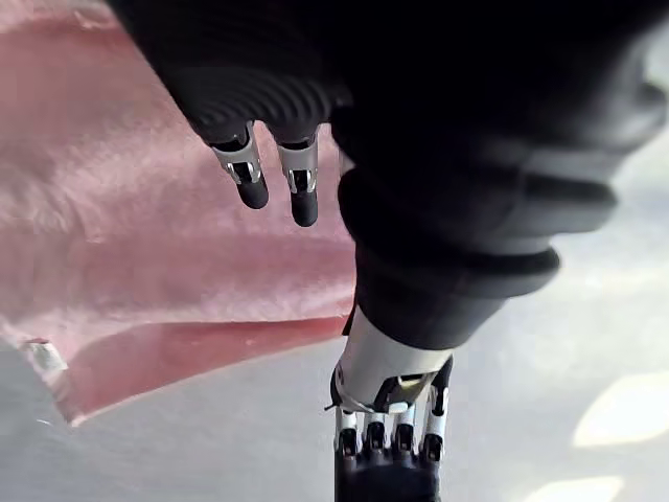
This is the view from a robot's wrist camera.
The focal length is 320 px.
The photo places the spot at (597, 387) at a depth of 0.467 m.
The photo places the spot at (561, 472) at a depth of 0.592 m.
The photo places the spot at (339, 101) at a depth of 0.067 m.
The photo places the spot at (96, 197) at a depth of 0.228 m.
The photo places the spot at (563, 332) at a depth of 0.396 m.
The photo places the spot at (586, 418) at a depth of 0.509 m.
From where the picture was taken, the spot at (294, 409) is about 0.423 m away.
The spot at (96, 197) and the spot at (597, 387) are 0.646 m apart.
